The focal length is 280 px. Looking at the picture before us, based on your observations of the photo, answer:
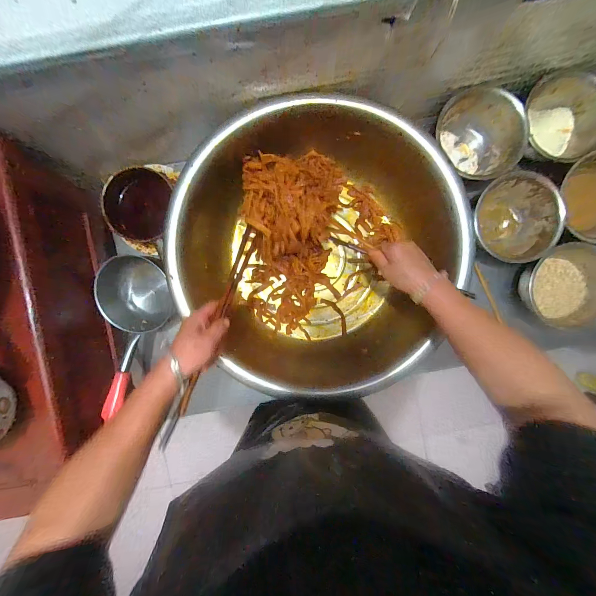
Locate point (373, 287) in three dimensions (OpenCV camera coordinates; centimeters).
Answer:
(18.3, -2.5, 67.3)

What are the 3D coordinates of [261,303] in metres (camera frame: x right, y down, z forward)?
(-0.089, 0.013, 0.668)

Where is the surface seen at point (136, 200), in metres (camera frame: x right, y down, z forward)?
(-0.364, -0.220, 0.628)

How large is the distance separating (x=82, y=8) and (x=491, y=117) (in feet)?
2.44

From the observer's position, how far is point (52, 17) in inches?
12.76

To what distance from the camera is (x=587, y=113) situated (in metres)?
0.63

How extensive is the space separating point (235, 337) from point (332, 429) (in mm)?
366

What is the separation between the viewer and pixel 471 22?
54.4 cm

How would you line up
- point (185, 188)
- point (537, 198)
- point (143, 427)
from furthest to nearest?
point (537, 198), point (185, 188), point (143, 427)

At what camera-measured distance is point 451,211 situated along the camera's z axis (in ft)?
1.69

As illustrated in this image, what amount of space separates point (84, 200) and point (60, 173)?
0.209ft

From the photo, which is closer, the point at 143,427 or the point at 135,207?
the point at 143,427

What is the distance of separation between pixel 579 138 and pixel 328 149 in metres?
0.58

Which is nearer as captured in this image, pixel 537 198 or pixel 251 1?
pixel 251 1

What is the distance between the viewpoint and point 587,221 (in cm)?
66.5

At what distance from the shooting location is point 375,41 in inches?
23.43

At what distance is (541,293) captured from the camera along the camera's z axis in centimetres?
68.8

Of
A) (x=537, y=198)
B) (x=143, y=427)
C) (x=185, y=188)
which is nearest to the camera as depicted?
(x=143, y=427)

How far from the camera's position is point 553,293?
67.9cm

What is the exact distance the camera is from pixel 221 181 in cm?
55.8

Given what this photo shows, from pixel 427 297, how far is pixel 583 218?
0.59 meters

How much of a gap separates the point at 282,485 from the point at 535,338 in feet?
2.33

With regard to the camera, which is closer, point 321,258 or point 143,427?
point 143,427
